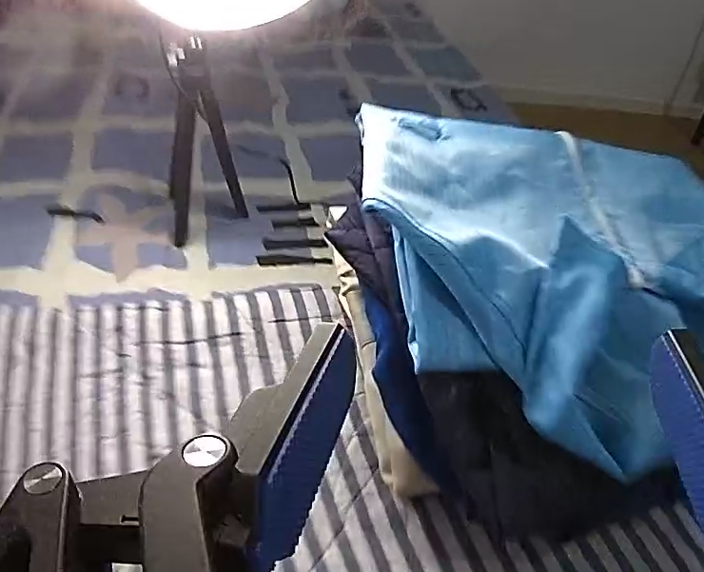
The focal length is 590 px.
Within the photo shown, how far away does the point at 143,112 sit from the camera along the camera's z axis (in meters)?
0.80

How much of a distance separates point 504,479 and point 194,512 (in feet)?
0.88

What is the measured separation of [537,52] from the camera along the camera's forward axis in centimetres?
160.9

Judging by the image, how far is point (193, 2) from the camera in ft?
1.55

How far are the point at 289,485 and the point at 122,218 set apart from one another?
59.9 cm

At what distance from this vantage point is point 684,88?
6.024 feet

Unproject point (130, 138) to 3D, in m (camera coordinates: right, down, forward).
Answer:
(-0.309, -0.184, 0.744)

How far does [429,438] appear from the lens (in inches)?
14.11

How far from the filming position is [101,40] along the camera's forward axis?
0.91m

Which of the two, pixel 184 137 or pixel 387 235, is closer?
pixel 387 235

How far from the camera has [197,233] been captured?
2.081ft

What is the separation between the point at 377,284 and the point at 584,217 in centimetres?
15.6

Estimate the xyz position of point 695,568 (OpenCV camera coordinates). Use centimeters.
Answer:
(25.3, 24.1, 37.3)

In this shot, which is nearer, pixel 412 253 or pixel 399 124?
pixel 412 253

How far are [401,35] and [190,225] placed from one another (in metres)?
0.78

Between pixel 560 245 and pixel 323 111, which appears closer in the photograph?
pixel 560 245

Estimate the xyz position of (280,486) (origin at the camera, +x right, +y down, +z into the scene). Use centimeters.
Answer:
(-1.2, 3.1, 8.7)

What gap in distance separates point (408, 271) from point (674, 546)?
31.2 cm

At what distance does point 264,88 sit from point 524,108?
1070mm

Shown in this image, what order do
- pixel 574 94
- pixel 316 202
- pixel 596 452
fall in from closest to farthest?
pixel 596 452
pixel 316 202
pixel 574 94

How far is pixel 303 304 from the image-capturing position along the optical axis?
55.5 centimetres

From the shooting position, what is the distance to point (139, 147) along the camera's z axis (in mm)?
732

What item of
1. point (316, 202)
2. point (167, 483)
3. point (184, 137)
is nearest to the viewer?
point (167, 483)
